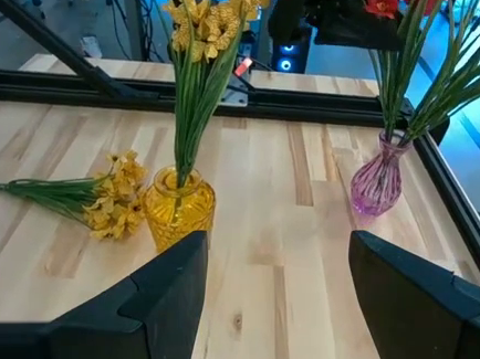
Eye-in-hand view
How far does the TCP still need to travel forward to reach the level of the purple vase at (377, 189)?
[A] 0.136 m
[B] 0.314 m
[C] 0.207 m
[B]
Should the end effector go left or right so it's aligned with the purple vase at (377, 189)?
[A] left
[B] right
[B]
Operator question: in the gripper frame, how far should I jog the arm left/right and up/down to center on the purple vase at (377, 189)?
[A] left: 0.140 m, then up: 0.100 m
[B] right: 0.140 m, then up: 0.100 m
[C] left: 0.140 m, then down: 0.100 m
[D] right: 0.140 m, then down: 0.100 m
[D]
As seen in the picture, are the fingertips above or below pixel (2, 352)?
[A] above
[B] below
[A]
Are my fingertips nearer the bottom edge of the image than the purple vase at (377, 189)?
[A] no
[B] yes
[B]
